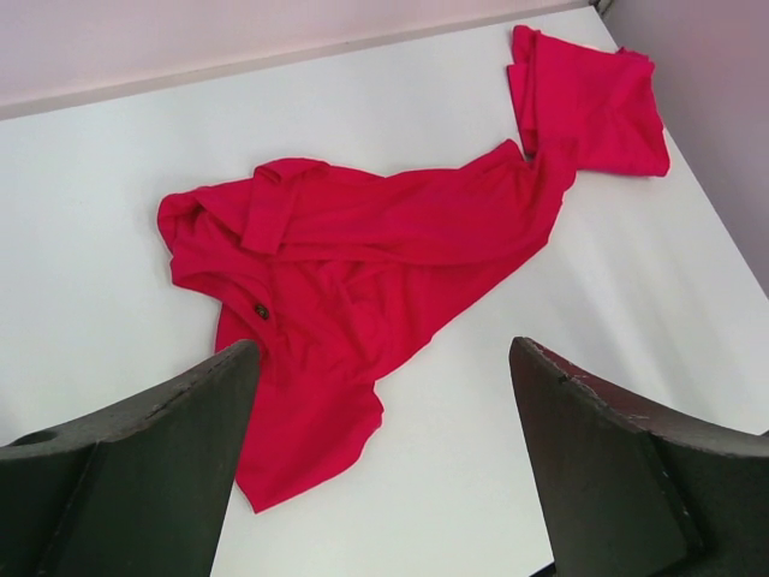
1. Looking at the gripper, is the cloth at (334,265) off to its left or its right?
left
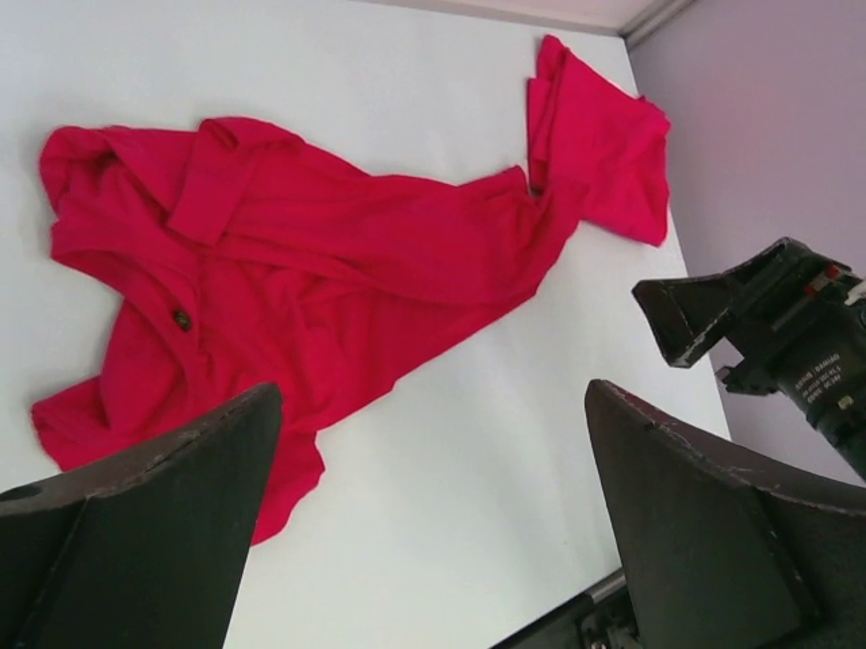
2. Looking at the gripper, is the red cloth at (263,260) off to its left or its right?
left
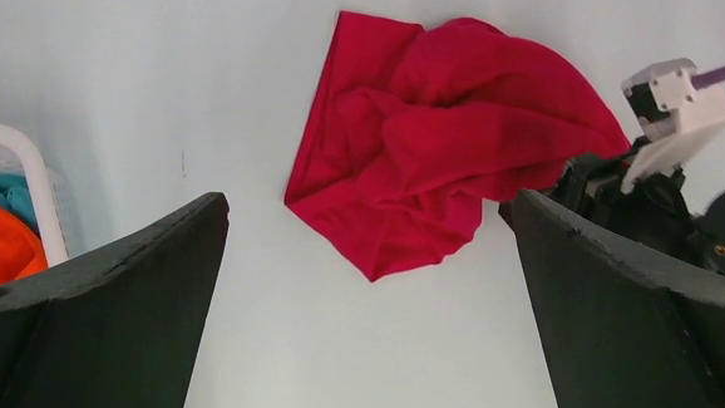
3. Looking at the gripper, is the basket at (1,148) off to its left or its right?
left
